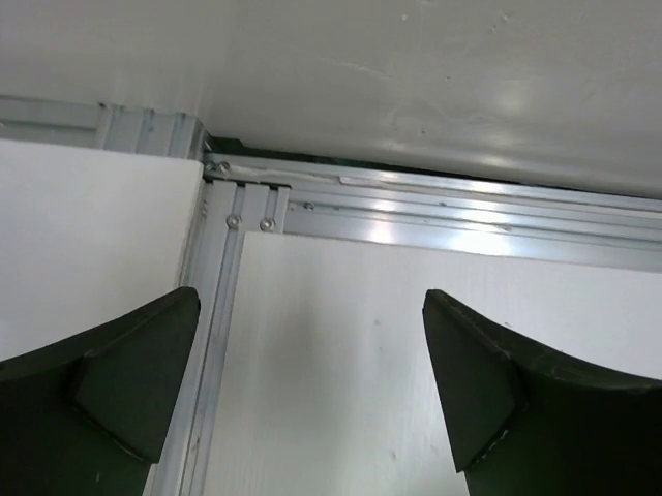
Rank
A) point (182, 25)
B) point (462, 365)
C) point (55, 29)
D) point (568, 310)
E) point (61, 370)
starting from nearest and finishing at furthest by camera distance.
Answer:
point (61, 370), point (462, 365), point (182, 25), point (55, 29), point (568, 310)

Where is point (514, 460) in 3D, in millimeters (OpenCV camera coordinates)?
(37, 41, 79)

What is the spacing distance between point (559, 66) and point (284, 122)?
0.193 meters

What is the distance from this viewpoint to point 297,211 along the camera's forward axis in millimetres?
344

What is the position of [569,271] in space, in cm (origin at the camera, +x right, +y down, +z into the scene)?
(19.0, 1.5, 31.1)

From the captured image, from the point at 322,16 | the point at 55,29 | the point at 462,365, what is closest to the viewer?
the point at 462,365

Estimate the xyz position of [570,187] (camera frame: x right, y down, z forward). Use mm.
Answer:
(218, -57, 355)

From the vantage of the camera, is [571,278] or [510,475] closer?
[510,475]

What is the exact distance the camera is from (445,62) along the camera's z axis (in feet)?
0.757

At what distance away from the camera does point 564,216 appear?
12.88 inches

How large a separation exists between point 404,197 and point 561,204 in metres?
0.127

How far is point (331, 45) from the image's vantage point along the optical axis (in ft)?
0.767

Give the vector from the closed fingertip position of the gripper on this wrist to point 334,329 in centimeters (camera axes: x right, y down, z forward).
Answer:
(1.4, 4.2, 15.9)

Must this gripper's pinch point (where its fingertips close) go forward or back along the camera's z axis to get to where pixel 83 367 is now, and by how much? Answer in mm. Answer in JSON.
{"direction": "back", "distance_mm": 69}

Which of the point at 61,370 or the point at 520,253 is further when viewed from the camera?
the point at 520,253

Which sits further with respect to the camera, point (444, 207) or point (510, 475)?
point (444, 207)

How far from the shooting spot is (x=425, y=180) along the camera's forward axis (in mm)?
342

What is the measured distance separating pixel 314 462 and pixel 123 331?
232 mm

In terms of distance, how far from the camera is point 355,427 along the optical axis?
29.1 cm

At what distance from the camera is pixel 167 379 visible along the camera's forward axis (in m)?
0.123

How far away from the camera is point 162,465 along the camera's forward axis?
29.8 cm

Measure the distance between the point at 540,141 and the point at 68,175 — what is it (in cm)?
38.0

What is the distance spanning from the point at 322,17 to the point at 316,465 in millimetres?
286

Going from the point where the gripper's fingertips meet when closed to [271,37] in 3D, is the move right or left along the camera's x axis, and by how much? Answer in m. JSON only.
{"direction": "left", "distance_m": 0.025}

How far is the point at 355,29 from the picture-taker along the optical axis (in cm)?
21.8

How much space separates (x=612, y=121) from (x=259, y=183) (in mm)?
261

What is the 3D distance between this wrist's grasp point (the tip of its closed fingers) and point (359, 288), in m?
0.170
